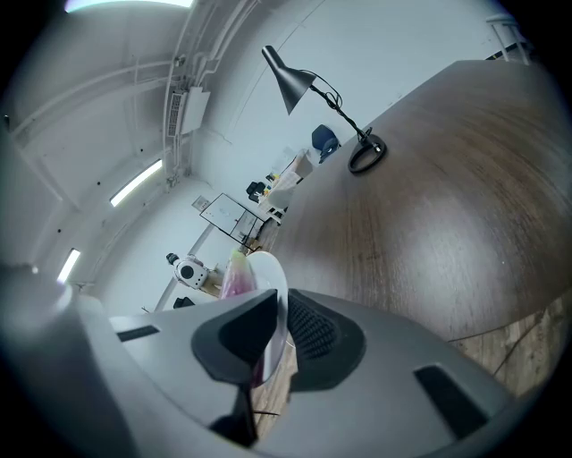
> i need the depth for the spot at pixel (325, 265)
Give it in meters.
0.29
> Which is nearer to the camera, would you say: the spot at pixel (257, 181) or the spot at pixel (290, 119)?
spot at pixel (290, 119)
> Along the viewing direction, how far away is the spot at pixel (357, 186) in meters?
0.35
> What's the distance from my viewpoint to the spot at pixel (258, 206) in meters?
2.34
> Is the gap between the camera and the spot at pixel (202, 120) smaller than 2 m? (yes/no)
no
> What is the distance between the camera and the spot at pixel (160, 205) in meters?
3.00
> What's the as-the-crow-flies distance from the spot at pixel (160, 205) to the spot at pixel (258, 206) in meters?
3.10
